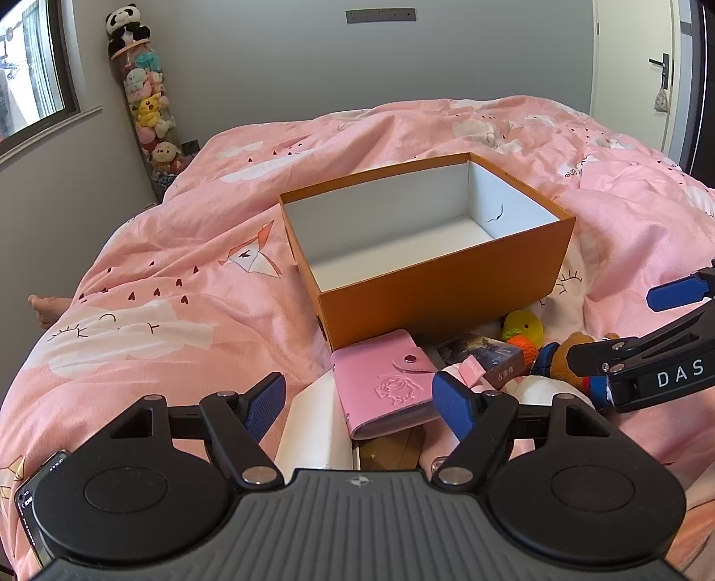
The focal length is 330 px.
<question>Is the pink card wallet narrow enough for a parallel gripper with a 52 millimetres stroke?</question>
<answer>no</answer>
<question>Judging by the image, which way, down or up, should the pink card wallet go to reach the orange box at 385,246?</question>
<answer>up</answer>
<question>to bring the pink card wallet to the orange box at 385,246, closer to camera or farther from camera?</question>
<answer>farther</answer>
